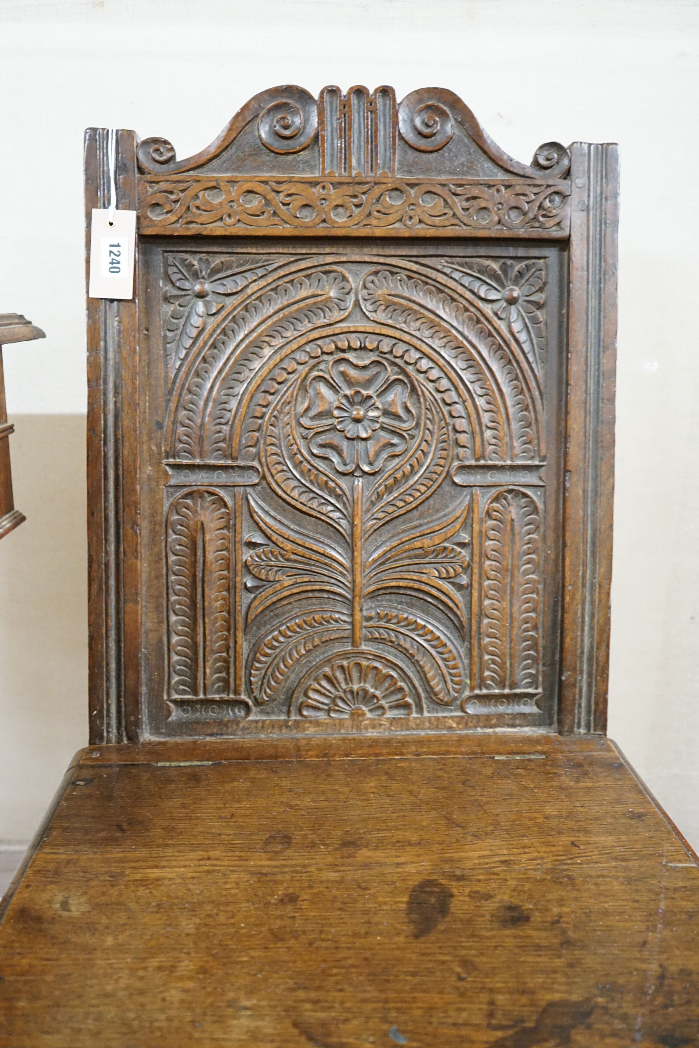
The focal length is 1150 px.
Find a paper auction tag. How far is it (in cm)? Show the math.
Position in the image: (112, 254)
Edges: (110, 298), (114, 211)
Span in the image = sqrt((114 - 110)^2 + (298 - 211)^2) = 87 px
True span: about 7.6 cm
Depth = focal length * true span / span in the image = 1150 * 7.6 / 87 = 100.5 cm
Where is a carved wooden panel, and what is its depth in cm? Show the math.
Position in the image: (353, 426)
Edges: (322, 729), (385, 90)
Span in the image = sqrt((385 - 322)^2 + (729 - 90)^2) = 642 px
True span: about 58.8 cm
Depth = focal length * true span / span in the image = 1150 * 58.8 / 642 = 105.3 cm
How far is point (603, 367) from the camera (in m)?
1.037
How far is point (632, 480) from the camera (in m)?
1.378
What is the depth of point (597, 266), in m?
1.033
